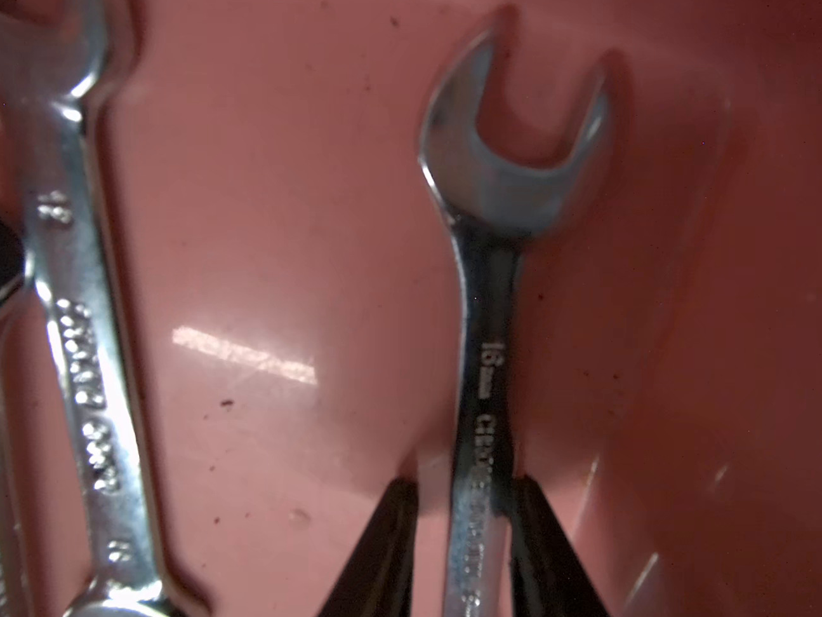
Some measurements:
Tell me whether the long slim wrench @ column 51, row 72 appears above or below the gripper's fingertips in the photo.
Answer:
above
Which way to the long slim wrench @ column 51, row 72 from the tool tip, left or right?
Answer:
left
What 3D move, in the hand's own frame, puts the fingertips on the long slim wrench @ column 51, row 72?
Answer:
left by 6.1 cm; up by 8.3 cm; forward by 0.7 cm
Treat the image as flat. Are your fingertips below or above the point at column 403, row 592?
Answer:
above
